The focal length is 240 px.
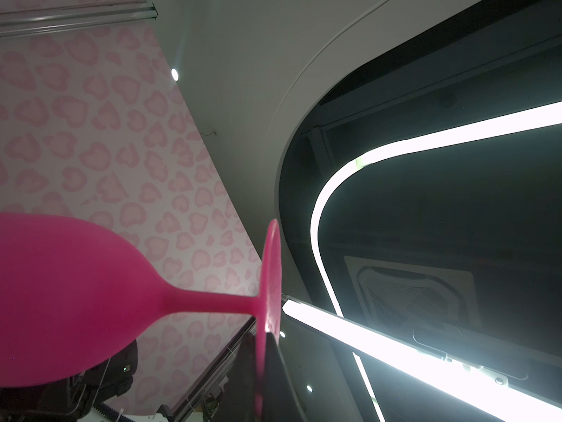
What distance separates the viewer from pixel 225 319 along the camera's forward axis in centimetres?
84.0

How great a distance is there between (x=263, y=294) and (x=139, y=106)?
767mm

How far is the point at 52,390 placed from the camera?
0.513ft

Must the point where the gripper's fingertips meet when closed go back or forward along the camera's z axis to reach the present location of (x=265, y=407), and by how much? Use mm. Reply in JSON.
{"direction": "back", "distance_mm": 34}

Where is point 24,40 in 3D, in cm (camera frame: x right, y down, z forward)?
(-58.8, -36.7, 48.0)

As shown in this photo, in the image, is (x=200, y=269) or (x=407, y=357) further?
(x=200, y=269)

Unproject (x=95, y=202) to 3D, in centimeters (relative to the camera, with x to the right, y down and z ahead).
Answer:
(-49.8, -2.1, 57.9)

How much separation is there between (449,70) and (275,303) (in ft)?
6.54

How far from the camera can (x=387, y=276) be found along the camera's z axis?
7.156ft

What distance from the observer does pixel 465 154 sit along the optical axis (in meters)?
1.68

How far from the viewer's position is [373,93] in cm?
188.8

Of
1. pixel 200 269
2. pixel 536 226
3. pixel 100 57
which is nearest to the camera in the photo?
pixel 100 57

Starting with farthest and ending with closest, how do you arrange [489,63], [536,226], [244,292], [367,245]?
1. [367,245]
2. [536,226]
3. [489,63]
4. [244,292]

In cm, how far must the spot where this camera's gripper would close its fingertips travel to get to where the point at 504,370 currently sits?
64.3

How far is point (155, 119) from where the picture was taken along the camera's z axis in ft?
2.24

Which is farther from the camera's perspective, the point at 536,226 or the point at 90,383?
the point at 536,226

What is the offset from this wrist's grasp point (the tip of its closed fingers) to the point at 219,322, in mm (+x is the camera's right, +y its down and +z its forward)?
(-213, 322, 730)

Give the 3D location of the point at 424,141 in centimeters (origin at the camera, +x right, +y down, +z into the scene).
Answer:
(79.3, -36.5, 141.2)

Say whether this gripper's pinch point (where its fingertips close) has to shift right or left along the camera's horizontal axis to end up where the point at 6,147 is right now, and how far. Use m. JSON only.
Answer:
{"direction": "left", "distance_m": 0.602}

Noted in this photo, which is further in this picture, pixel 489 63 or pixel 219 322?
pixel 489 63

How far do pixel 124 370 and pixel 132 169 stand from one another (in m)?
0.53

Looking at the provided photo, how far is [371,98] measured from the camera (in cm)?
192.2

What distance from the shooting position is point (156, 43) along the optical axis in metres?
0.68

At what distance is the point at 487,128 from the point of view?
4.009ft

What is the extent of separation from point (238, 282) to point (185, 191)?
37.6 cm

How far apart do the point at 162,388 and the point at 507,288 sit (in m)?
2.08

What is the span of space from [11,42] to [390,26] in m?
1.48
